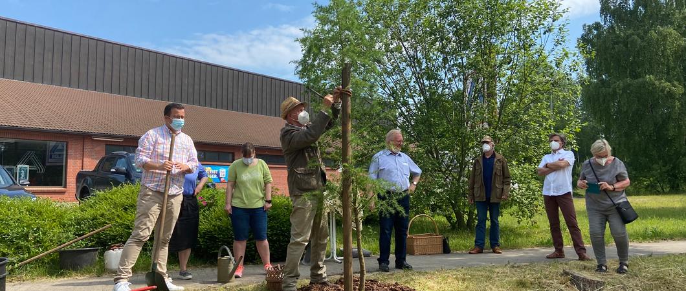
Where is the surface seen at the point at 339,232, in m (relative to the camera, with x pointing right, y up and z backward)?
(-0.07, -1.83, -10.63)

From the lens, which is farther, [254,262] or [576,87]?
[576,87]

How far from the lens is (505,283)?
535 cm

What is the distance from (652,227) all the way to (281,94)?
88.1ft

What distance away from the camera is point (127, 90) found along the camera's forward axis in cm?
2709

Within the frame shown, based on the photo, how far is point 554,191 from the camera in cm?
757

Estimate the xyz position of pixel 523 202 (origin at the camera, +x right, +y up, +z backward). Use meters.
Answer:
(3.50, -1.11, -9.80)

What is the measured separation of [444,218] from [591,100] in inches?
1000

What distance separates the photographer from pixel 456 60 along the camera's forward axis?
10.2 m

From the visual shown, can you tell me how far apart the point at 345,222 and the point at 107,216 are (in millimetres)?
4226

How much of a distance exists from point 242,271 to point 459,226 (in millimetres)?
6095

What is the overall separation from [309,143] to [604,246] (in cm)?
392

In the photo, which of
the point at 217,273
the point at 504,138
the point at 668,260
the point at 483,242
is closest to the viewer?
the point at 217,273

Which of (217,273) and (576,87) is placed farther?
(576,87)

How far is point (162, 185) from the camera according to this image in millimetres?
4883

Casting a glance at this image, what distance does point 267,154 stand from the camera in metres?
28.9

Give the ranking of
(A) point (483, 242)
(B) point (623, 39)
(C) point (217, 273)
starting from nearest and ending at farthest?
1. (C) point (217, 273)
2. (A) point (483, 242)
3. (B) point (623, 39)

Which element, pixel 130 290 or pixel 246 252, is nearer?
pixel 130 290

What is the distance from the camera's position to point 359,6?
9.88 m

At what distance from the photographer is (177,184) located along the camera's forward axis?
5.05 meters

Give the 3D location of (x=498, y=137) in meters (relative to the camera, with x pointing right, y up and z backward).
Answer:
(3.01, 0.16, -9.78)

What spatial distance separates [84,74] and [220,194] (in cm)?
2113

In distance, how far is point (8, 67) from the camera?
22656 millimetres
